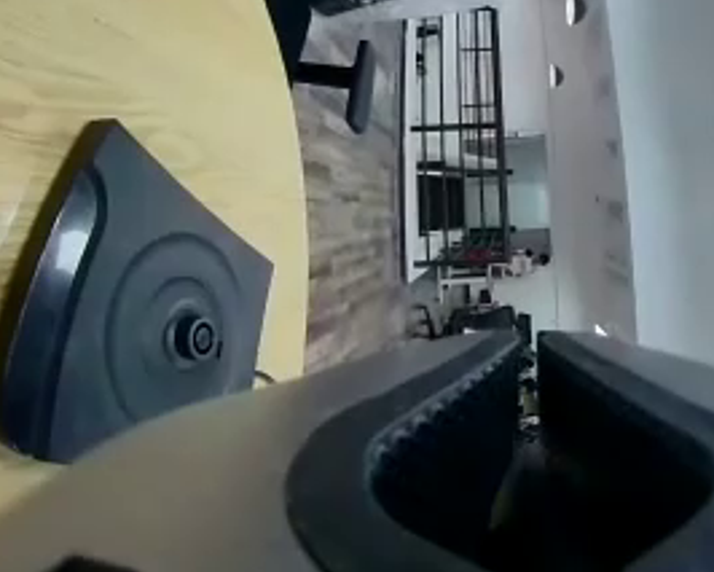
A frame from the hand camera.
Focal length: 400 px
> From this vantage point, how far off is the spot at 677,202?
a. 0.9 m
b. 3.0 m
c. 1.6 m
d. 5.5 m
b
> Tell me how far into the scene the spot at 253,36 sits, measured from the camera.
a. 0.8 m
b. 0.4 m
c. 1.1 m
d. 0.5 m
b
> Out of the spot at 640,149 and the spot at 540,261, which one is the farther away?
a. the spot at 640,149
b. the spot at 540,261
b
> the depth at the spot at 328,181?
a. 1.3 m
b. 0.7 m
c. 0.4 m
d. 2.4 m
d
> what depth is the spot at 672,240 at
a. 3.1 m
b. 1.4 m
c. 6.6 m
a
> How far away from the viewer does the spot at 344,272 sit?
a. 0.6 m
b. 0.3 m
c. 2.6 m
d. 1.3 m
c
